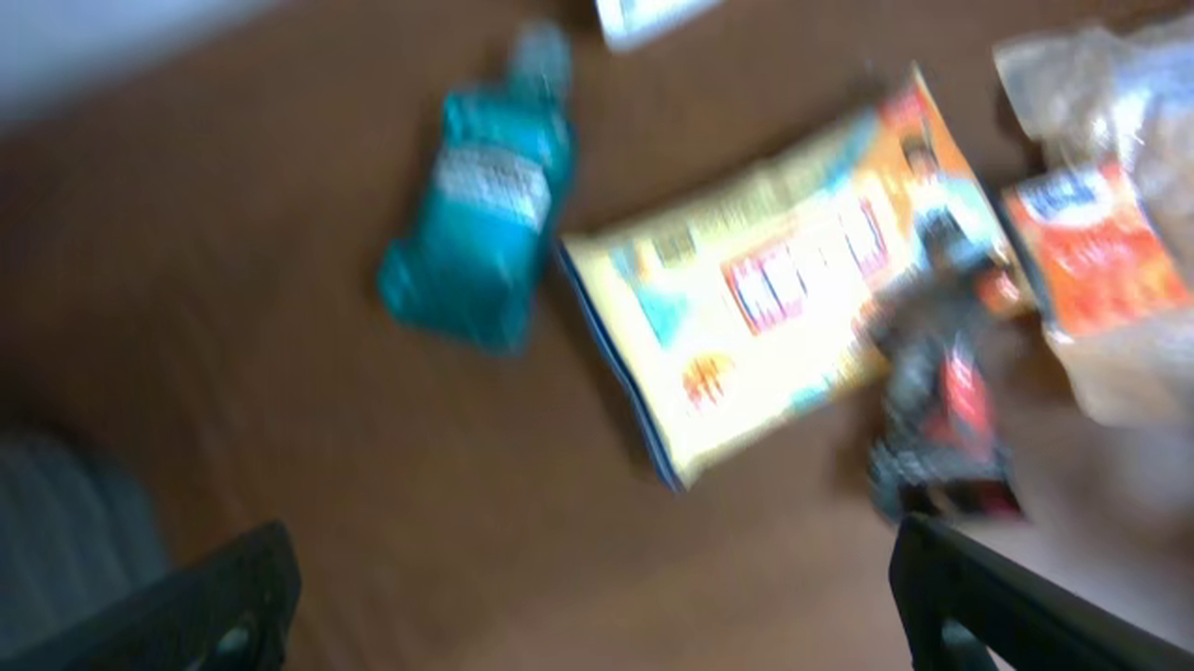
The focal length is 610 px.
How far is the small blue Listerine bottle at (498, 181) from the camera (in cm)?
33.9
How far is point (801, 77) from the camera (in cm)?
35.5
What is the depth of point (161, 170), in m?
0.387
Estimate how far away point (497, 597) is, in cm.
33.5
